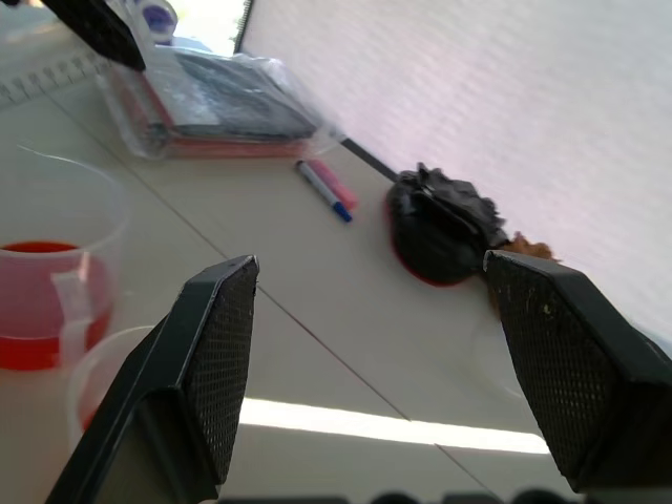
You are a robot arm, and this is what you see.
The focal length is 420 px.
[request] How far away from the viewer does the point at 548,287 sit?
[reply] 7.5cm
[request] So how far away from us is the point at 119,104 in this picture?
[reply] 49.3cm
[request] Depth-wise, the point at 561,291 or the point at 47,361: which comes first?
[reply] The point at 561,291
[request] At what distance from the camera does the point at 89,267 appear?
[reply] 22.6cm
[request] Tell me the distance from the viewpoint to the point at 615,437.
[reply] 6.1cm
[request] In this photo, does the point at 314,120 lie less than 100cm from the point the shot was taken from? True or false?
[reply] True
